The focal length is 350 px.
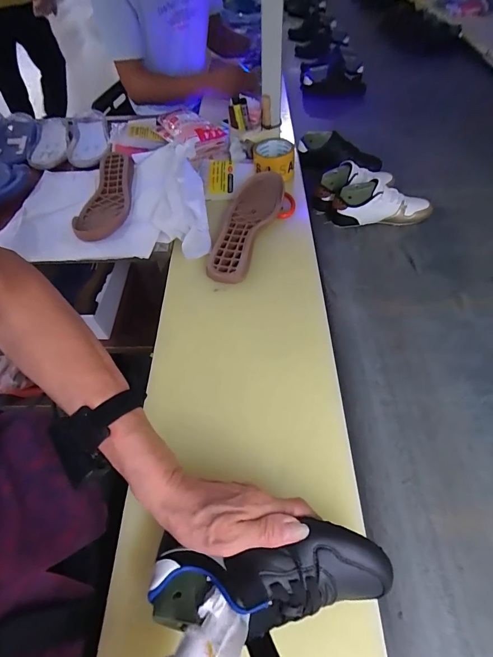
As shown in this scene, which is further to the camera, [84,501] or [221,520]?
[84,501]

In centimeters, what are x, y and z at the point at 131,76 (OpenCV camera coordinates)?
(-31.5, -69.5, 95.6)

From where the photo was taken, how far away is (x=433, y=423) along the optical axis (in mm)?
501

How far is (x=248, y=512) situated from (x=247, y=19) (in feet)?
5.184

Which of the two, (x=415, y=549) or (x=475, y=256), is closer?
(x=415, y=549)

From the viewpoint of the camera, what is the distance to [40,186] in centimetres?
76.9

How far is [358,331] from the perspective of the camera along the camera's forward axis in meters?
0.609

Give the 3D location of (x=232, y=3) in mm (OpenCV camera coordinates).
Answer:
(-59, -1388, 1482)

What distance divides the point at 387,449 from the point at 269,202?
1.593 ft

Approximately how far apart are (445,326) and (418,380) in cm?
12.8

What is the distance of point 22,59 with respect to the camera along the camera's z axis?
168.2 centimetres

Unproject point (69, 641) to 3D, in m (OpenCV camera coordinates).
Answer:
(-0.177, 0.313, 0.347)

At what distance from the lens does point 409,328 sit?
0.608 meters

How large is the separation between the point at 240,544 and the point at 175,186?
58.8cm

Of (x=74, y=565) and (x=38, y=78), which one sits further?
(x=38, y=78)

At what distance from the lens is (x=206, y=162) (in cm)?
76.9

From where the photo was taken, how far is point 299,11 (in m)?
1.368

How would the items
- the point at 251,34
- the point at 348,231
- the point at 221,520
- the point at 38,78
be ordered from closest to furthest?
the point at 221,520
the point at 348,231
the point at 251,34
the point at 38,78

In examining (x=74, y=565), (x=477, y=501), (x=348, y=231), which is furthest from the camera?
(x=348, y=231)

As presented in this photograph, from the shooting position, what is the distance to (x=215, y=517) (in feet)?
0.963

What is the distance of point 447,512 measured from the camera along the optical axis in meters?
0.429

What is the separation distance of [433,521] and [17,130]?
3.908ft

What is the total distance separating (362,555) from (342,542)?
0.019 metres
